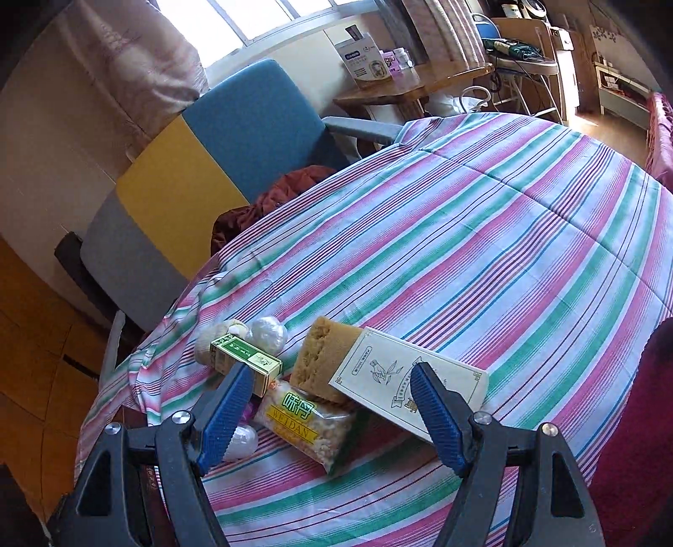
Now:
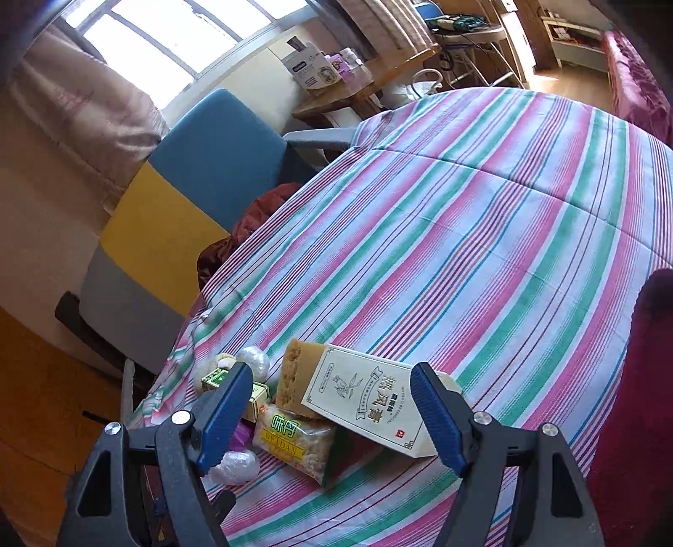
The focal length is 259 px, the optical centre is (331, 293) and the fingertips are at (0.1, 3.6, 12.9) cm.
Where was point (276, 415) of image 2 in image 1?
[290, 393]
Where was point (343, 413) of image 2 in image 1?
[377, 399]
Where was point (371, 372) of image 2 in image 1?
[414, 360]
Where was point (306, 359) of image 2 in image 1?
[336, 340]
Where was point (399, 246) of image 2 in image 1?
[439, 247]
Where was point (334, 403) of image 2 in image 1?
[368, 387]
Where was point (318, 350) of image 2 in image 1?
[351, 332]
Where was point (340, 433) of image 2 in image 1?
[359, 420]
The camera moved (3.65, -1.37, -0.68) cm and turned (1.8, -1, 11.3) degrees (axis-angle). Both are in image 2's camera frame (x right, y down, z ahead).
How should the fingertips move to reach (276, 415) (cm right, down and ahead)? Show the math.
Same point in image 1: (290, 393)
Lens distortion: too large to triangulate
Depth by eye ≈ 21.6 cm
Right of the camera ≈ -5.0 cm
Down from the camera ≈ 11.3 cm
From the fingertips = (right, down, depth) − fingertips = (-5.0, 11.3, 21.6) − (0.1, 3.6, 12.9) = (-5.1, 7.7, 8.7) cm
Between the fingers? no
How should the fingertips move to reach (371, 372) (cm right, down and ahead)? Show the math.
Same point in image 1: (414, 360)
Lens distortion: small
Without the rotation = (414, 360) rotated by (-1.8, 1, -11.3) degrees = (432, 351)
Parallax in x = 432 − 371 = 61 px
Pixels from centre = 432 − 331 = 101 px
Depth = (focal length × move right − pixels from centre × move ahead) / parallax = (259 × 3.65 − 101 × (-0.68)) / 61 = (945.35 − (-68.68)) / 61 = 1014.03 / 61 = 16.6 cm
Right of the camera ≈ 2.7 cm
Down from the camera ≈ 5.3 cm
From the fingertips = (right, down, depth) − fingertips = (2.7, 5.3, 16.6) − (0.1, 3.6, 12.9) = (2.6, 1.7, 3.7) cm
Between the fingers? no
